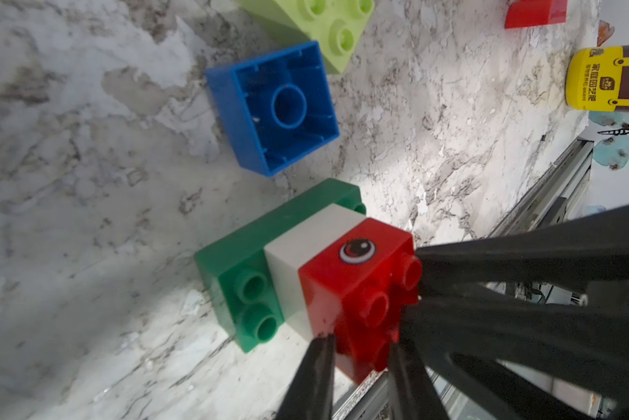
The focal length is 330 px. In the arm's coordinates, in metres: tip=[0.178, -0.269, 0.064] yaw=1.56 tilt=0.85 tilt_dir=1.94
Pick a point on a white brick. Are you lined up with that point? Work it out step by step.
White brick: at (290, 268)
Where the gripper would land if lowered straight down: (356, 351)
Gap right in the image ≈ -0.008 m
Gap up in the image ≈ 0.021 m
Image right, in the arm's axes = (cos(yaw), sin(yaw)) = (cos(1.56), sin(1.56)) = (0.011, 1.000)
Image up, in the arm's axes = (-sin(yaw), cos(yaw)) = (-1.000, 0.011)
Move = gap right * image right + gap up * image up = -0.008 * (0.011, 1.000) + 0.021 * (-1.000, 0.011) = (-0.021, -0.008) m
New position = tip + move = (0.178, -0.269) + (-0.021, -0.008) = (0.157, -0.277) m
Distance to move = sqrt((-0.021)^2 + (-0.008)^2) = 0.022 m
Lined up (within 0.02 m)? 0.022 >= 0.02, so no
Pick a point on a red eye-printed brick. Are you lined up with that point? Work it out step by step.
Red eye-printed brick: at (355, 288)
Where the gripper would land if lowered straight down: (356, 351)
Gap right in the image ≈ -0.004 m
Gap up in the image ≈ 0.022 m
Image right, in the arm's axes = (cos(yaw), sin(yaw)) = (cos(1.56), sin(1.56)) = (0.011, 1.000)
Image up, in the arm's axes = (-sin(yaw), cos(yaw)) = (-1.000, 0.011)
Move = gap right * image right + gap up * image up = -0.004 * (0.011, 1.000) + 0.022 * (-1.000, 0.011) = (-0.022, -0.004) m
New position = tip + move = (0.178, -0.269) + (-0.022, -0.004) = (0.156, -0.273) m
Distance to move = sqrt((-0.022)^2 + (-0.004)^2) = 0.022 m
Lined up (within 0.02 m)? 0.022 >= 0.02, so no
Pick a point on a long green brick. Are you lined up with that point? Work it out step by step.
Long green brick: at (238, 262)
Where the gripper would land if lowered straight down: (356, 351)
Gap right in the image ≈ -0.016 m
Gap up in the image ≈ 0.020 m
Image right, in the arm's axes = (cos(yaw), sin(yaw)) = (cos(1.56), sin(1.56)) = (0.011, 1.000)
Image up, in the arm's axes = (-sin(yaw), cos(yaw)) = (-1.000, 0.011)
Move = gap right * image right + gap up * image up = -0.016 * (0.011, 1.000) + 0.020 * (-1.000, 0.011) = (-0.020, -0.016) m
New position = tip + move = (0.178, -0.269) + (-0.020, -0.016) = (0.158, -0.285) m
Distance to move = sqrt((-0.020)^2 + (-0.016)^2) = 0.026 m
Lined up (within 0.02 m)? 0.026 >= 0.02, so no
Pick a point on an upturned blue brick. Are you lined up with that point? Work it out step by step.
Upturned blue brick: at (273, 107)
Where the gripper would land if lowered straight down: (356, 351)
Gap right in the image ≈ -0.004 m
Gap up in the image ≈ 0.065 m
Image right, in the arm's axes = (cos(yaw), sin(yaw)) = (cos(1.56), sin(1.56)) = (0.011, 1.000)
Image up, in the arm's axes = (-sin(yaw), cos(yaw)) = (-1.000, 0.011)
Move = gap right * image right + gap up * image up = -0.004 * (0.011, 1.000) + 0.065 * (-1.000, 0.011) = (-0.065, -0.003) m
New position = tip + move = (0.178, -0.269) + (-0.065, -0.003) = (0.113, -0.272) m
Distance to move = sqrt((-0.065)^2 + (-0.003)^2) = 0.065 m
Lined up (within 0.02 m)? 0.065 >= 0.02, so no
